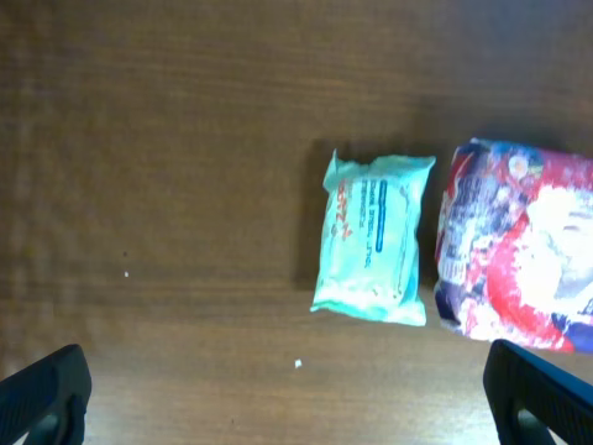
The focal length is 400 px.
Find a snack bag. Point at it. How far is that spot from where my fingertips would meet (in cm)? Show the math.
Where the fingertips would meet: at (286, 365), depth ≈ 9.5 cm
Snack bag: at (367, 283), depth ≈ 28.0 cm
Ahead = object depth - fingertip depth = 28.0 - 9.5 = 18.5 cm
Right of the fingertips ≈ 5.4 cm
Down from the fingertips ≈ 0.8 cm
Total distance = √(ahead² + right² + down²) = √(18.5² + 5.4² + 0.8²) = 19.3 cm
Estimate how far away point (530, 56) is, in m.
0.318
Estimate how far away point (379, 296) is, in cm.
28.0
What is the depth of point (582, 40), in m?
0.318
